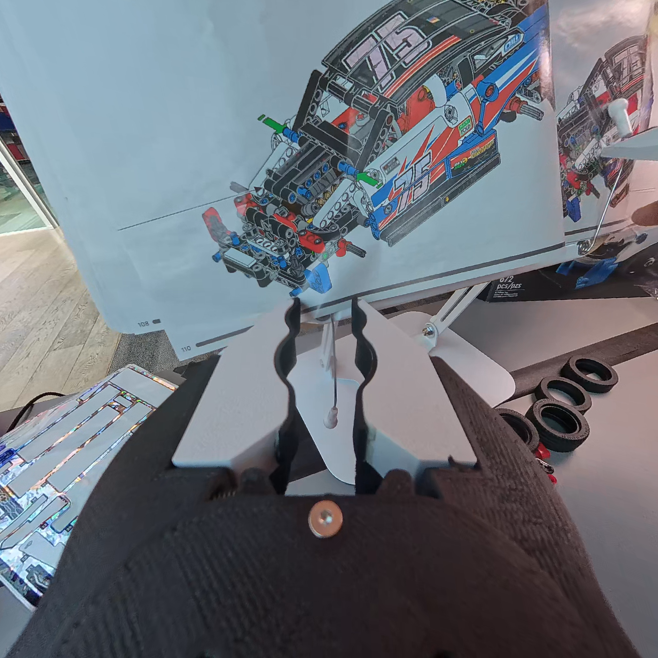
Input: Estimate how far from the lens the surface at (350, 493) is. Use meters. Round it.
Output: The surface at (350, 493) sits about 0.24 meters away.
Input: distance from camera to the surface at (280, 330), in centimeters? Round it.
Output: 11 centimeters from the camera.
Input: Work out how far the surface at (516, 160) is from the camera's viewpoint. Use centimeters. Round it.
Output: That's 13 centimeters.
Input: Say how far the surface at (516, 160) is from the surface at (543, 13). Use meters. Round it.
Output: About 0.06 meters apart.
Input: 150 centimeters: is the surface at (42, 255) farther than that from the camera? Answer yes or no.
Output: Yes.
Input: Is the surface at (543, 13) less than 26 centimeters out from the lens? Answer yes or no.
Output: Yes.
